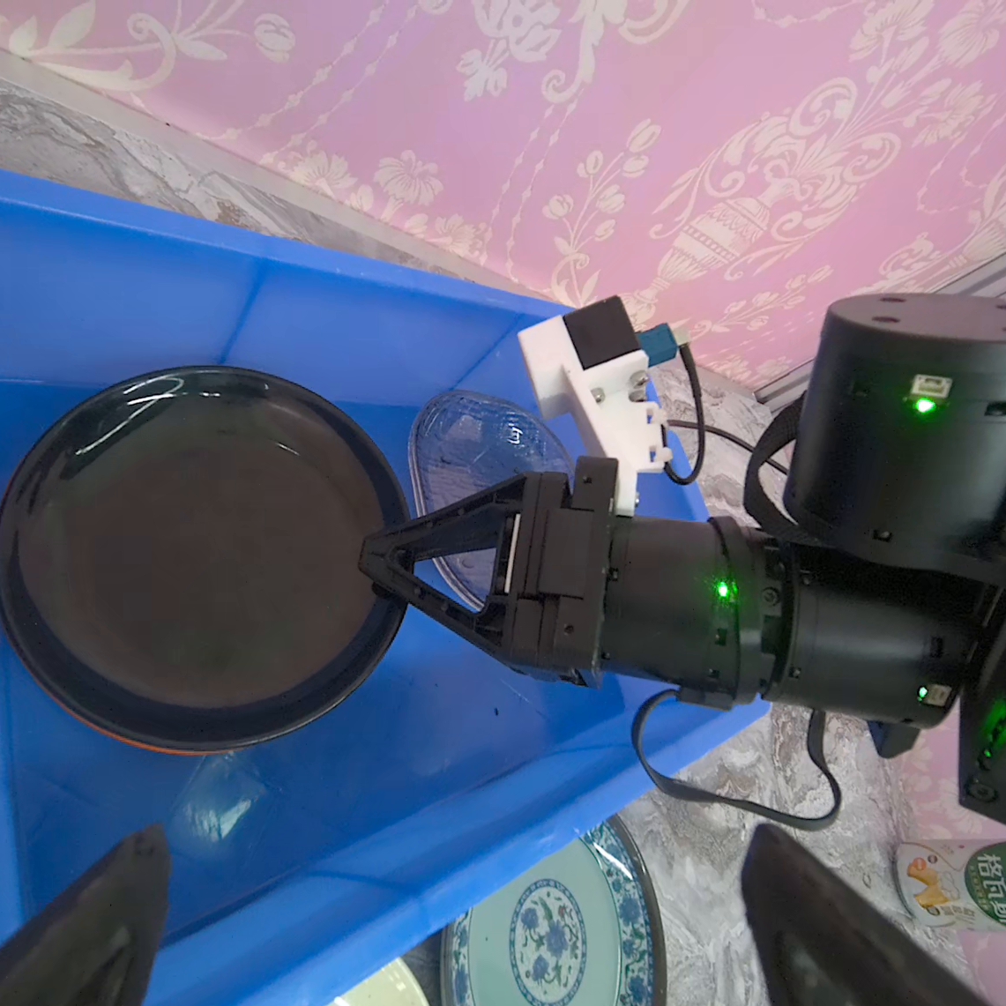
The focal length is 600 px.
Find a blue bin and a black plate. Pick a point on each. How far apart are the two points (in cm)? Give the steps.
Blue bin: pixel (341, 835), depth ~ 26.5 cm
Black plate: pixel (189, 443), depth ~ 25.0 cm
Gap in the image plane ~ 17.3 cm
Depth gap = 26.5 - 25.0 = 1.5 cm
Total distance = sqrt(gap in the image plane**2 + depth gap**2) = sqrt(17.3**2 + 1.5**2) = 17.4 cm
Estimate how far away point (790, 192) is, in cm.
50.6
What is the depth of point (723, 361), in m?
0.731
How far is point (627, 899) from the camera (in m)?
0.346
